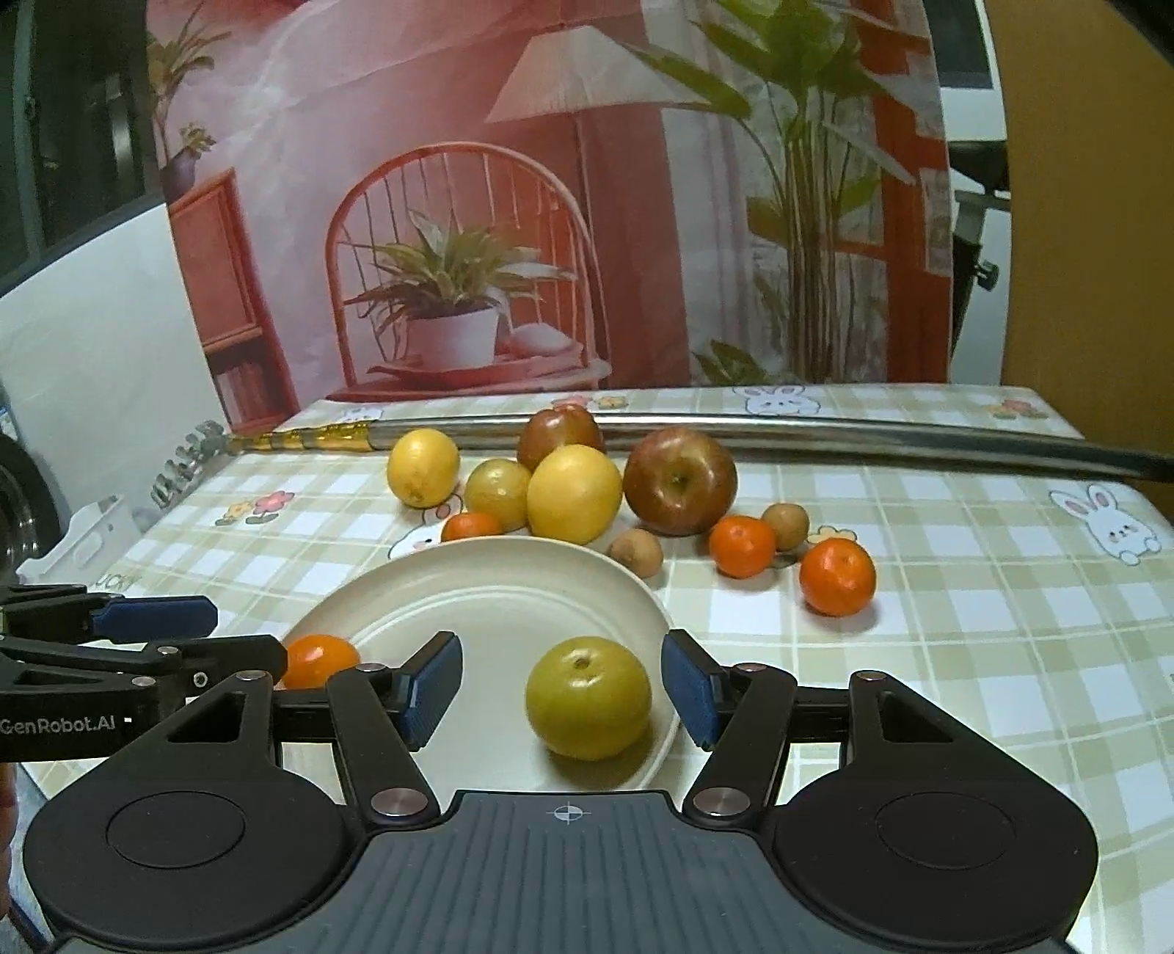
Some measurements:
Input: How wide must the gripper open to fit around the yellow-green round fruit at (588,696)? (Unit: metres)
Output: about 0.048 m
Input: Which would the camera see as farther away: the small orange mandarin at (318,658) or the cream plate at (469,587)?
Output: the cream plate
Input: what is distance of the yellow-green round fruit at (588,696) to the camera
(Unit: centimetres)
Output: about 18.9 cm
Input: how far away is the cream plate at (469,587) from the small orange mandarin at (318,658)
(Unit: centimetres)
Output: about 10.9 cm
